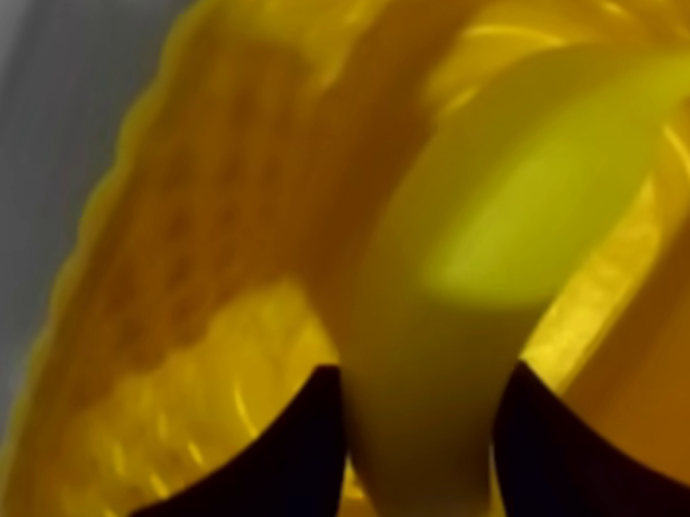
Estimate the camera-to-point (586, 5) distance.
6.3 inches
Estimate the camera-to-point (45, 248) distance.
8.6 inches
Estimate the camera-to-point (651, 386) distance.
7.6 inches
